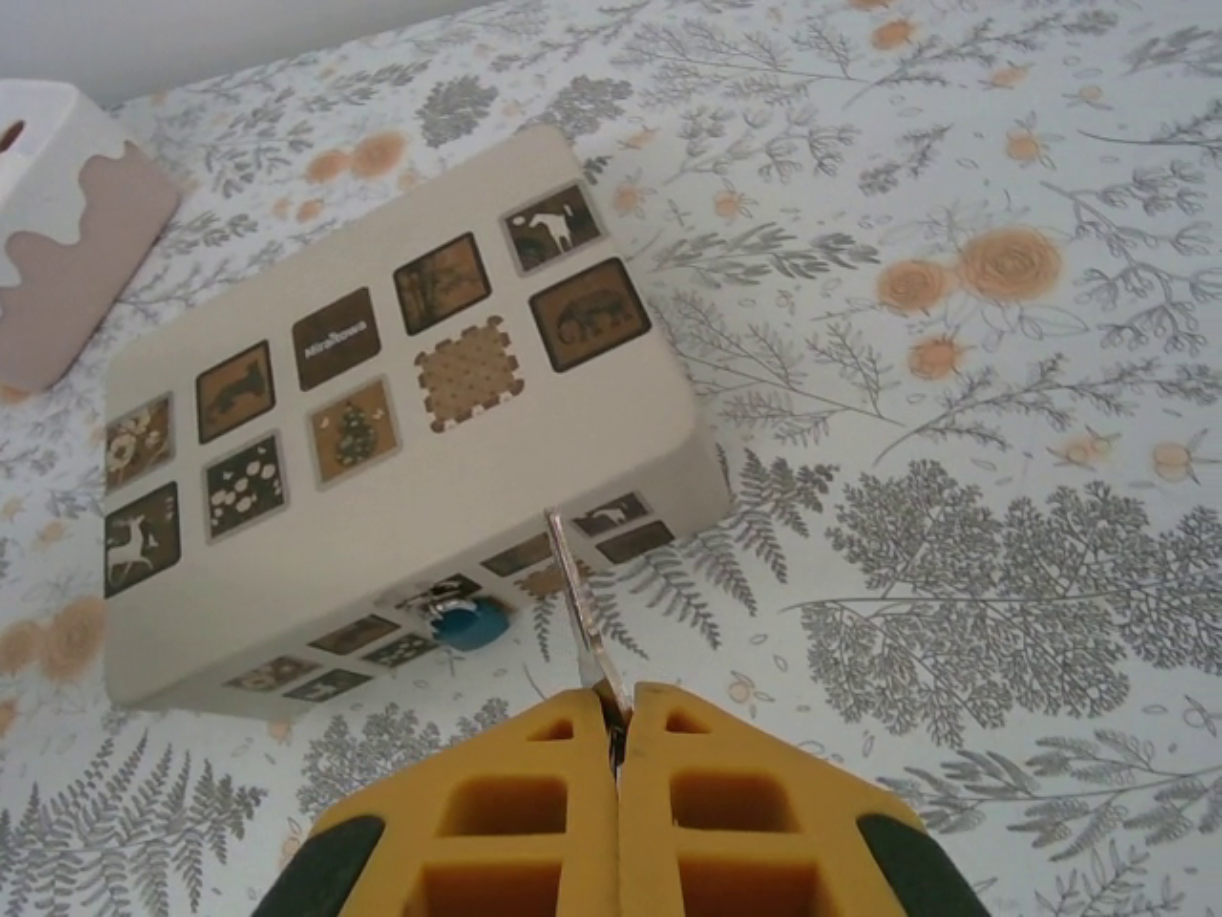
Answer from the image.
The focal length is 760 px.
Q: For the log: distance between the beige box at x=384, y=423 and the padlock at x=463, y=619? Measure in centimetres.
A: 8.4 cm
